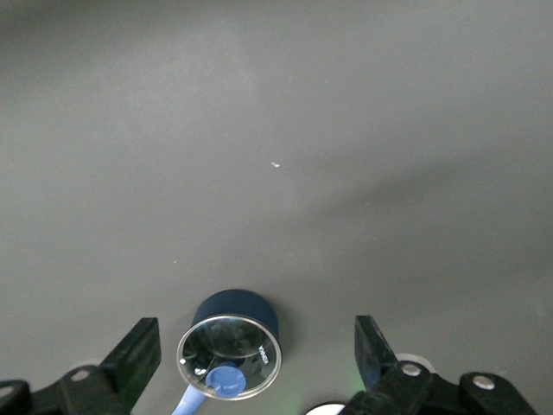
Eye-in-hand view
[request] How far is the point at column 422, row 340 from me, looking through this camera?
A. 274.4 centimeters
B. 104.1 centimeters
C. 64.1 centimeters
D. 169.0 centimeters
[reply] C.
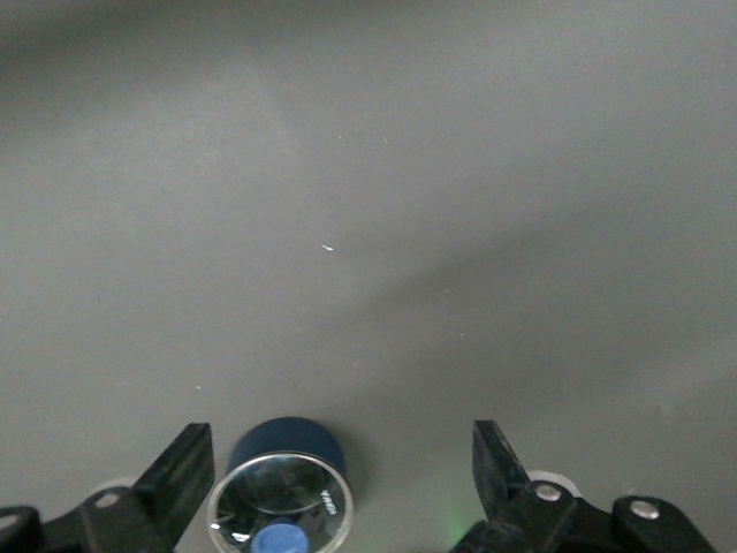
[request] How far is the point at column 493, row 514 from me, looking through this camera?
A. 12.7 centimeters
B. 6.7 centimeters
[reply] A.
